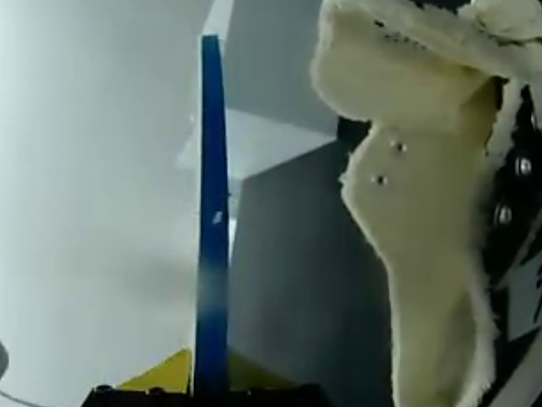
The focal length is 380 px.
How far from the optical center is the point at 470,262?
0.105m

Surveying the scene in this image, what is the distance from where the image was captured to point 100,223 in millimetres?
1431

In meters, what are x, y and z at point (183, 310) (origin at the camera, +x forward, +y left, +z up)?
(1.537, 0.366, -0.458)

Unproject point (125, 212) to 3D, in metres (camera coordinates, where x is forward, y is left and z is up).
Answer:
(1.468, 0.597, -0.034)

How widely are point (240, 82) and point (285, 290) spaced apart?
9.99 inches

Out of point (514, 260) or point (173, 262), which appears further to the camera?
point (173, 262)

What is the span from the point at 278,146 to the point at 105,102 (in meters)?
1.253

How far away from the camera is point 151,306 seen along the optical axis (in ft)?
4.881

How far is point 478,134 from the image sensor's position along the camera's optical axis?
154mm

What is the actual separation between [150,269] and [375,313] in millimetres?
1354

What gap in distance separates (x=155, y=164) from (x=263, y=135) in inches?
46.31

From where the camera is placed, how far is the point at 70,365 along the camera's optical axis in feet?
4.412

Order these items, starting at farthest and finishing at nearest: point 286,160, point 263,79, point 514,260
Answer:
point 286,160, point 263,79, point 514,260

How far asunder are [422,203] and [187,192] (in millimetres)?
1458

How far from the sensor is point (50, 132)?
53.92 inches

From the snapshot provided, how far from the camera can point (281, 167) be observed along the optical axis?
1.818ft

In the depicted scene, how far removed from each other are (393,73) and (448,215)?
69 millimetres

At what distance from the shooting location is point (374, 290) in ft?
0.974

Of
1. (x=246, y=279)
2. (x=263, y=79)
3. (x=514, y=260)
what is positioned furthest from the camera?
(x=246, y=279)

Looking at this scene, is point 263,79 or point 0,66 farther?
point 0,66

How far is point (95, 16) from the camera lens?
1.438 metres

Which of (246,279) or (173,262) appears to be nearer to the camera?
(246,279)

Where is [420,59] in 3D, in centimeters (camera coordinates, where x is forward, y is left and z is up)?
(14.4, -6.5, 6.1)
